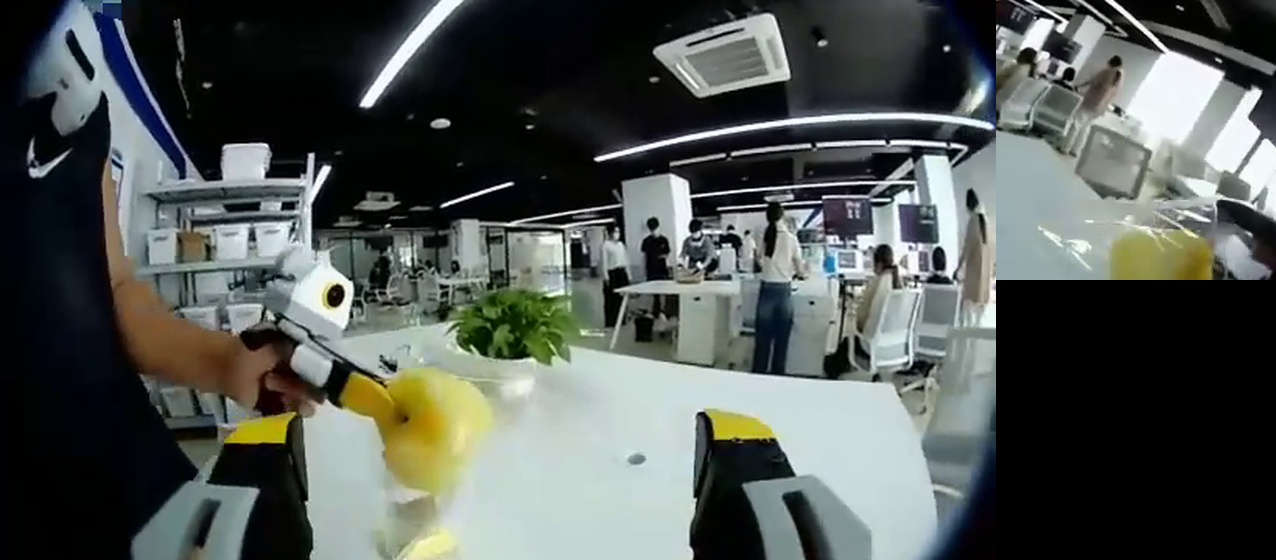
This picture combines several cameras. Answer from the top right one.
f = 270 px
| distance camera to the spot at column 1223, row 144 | 326.9 centimeters |
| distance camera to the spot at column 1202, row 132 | 346.3 centimeters |
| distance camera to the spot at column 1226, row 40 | 295.3 centimeters |
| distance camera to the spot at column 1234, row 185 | 86.7 centimeters |
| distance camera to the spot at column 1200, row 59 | 372.9 centimeters |
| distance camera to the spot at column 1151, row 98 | 401.7 centimeters |
